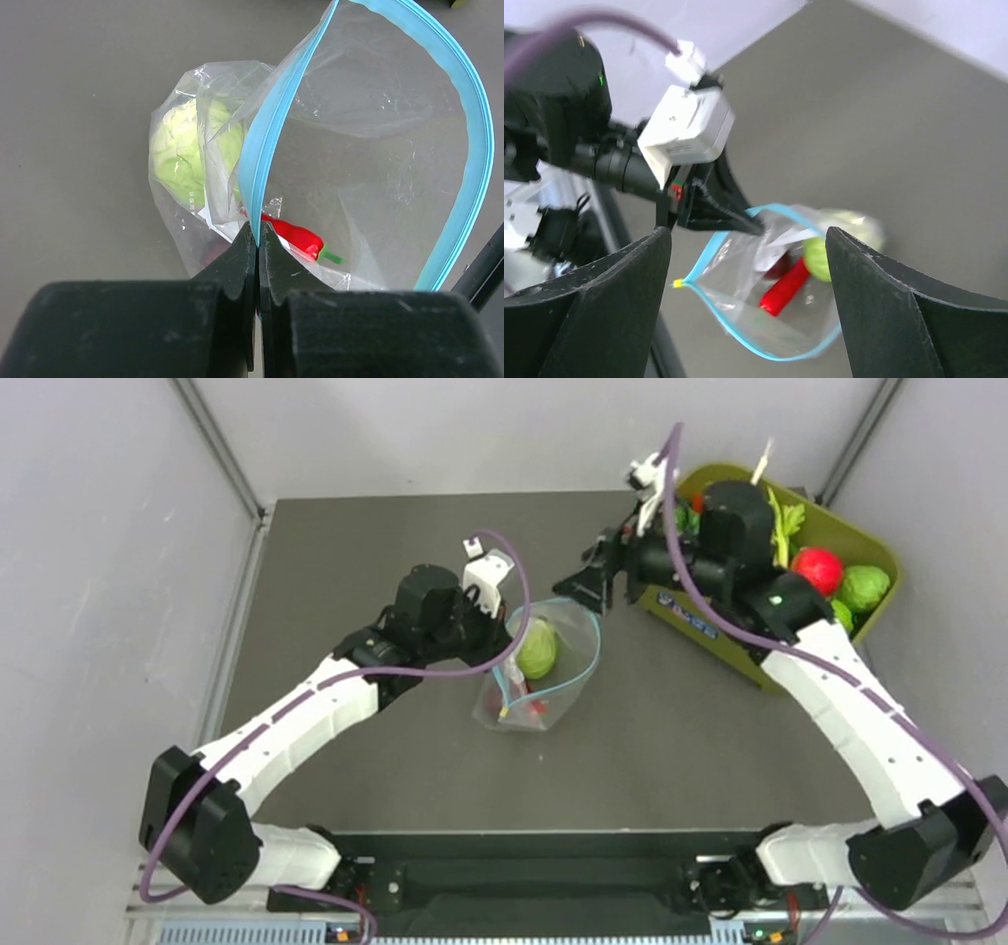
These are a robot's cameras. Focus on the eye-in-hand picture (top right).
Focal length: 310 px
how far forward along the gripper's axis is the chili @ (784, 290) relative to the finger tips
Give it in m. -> 0.08m
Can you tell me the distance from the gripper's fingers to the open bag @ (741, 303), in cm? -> 25cm
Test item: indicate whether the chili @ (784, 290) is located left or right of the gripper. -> right
